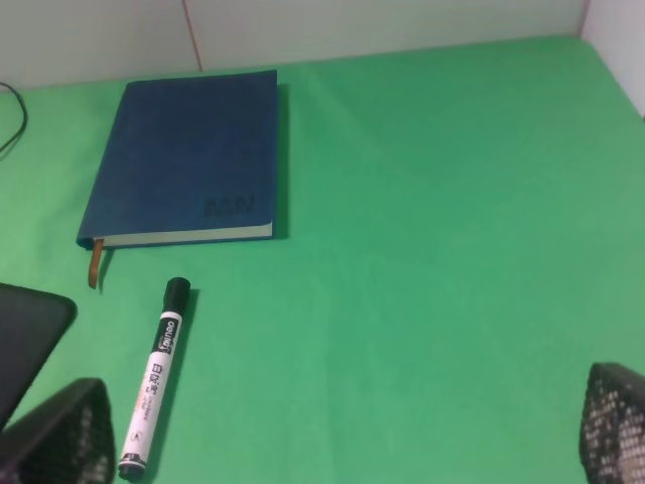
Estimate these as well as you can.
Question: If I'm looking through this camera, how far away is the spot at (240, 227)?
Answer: about 0.487m

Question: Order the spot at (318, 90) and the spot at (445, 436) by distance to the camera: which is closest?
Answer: the spot at (445, 436)

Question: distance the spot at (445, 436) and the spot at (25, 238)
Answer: about 0.375m

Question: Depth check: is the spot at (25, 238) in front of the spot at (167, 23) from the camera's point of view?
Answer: yes

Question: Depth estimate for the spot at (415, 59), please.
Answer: about 0.664m

